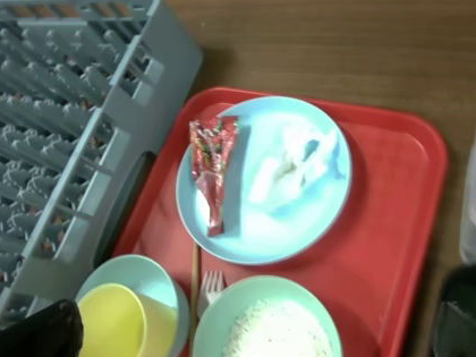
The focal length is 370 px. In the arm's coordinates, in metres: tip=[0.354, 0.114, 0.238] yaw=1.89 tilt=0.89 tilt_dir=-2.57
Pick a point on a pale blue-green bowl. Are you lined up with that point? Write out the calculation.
Pale blue-green bowl: pixel (264, 287)
Spot straight below the gripper: (336, 338)
Error right in the image: about -0.058 m
Error up in the image: about 0.041 m
Image right, in the arm's axes = (cos(yaw), sin(yaw)) = (cos(1.89), sin(1.89)) = (-0.314, 0.949)
Image up, in the arm's axes = (-sin(yaw), cos(yaw)) = (-0.949, -0.314)
Move = error right * image right + error up * image up = -0.058 * (-0.314, 0.949) + 0.041 * (-0.949, -0.314) = (-0.021, -0.068) m
Target = tip + move = (0.354, 0.114) + (-0.021, -0.068) = (0.333, 0.046) m
Distance to move = sqrt((-0.021)^2 + (-0.068)^2) = 0.071 m
Lined up (within 0.02 m)? 0.071 >= 0.02, so no
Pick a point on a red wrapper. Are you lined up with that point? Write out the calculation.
Red wrapper: pixel (213, 133)
Spot straight below the gripper: (336, 338)
Error right in the image: about -0.120 m
Error up in the image: about 0.213 m
Image right, in the arm's axes = (cos(yaw), sin(yaw)) = (cos(1.89), sin(1.89)) = (-0.314, 0.949)
Image up, in the arm's axes = (-sin(yaw), cos(yaw)) = (-0.949, -0.314)
Move = error right * image right + error up * image up = -0.120 * (-0.314, 0.949) + 0.213 * (-0.949, -0.314) = (-0.164, -0.181) m
Target = tip + move = (0.354, 0.114) + (-0.164, -0.181) = (0.190, -0.067) m
Distance to move = sqrt((-0.164)^2 + (-0.181)^2) = 0.244 m
Lined up (within 0.02 m)? 0.244 >= 0.02, so no
